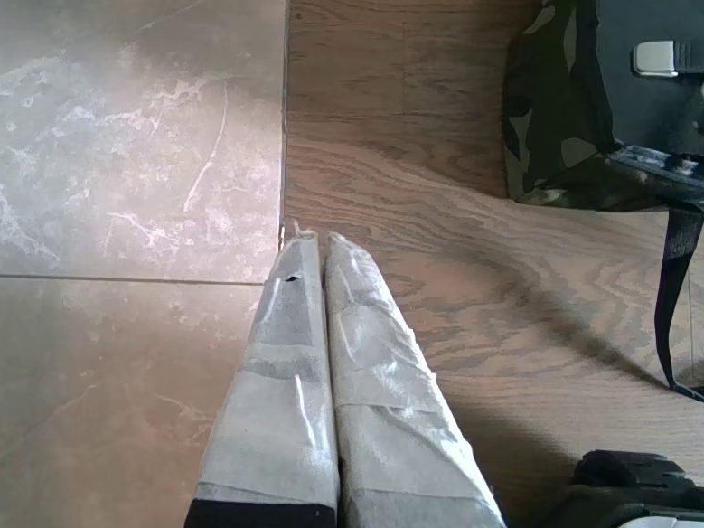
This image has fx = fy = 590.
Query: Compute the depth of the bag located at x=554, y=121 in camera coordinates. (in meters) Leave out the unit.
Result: 0.573
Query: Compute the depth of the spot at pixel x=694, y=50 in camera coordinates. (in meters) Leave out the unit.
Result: 0.535
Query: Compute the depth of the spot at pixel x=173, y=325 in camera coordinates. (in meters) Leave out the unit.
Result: 0.592
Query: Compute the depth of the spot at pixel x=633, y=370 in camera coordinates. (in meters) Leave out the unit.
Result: 0.661
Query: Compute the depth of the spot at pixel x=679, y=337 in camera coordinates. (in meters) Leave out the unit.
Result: 0.672
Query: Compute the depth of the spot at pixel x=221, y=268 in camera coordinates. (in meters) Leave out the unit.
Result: 0.609
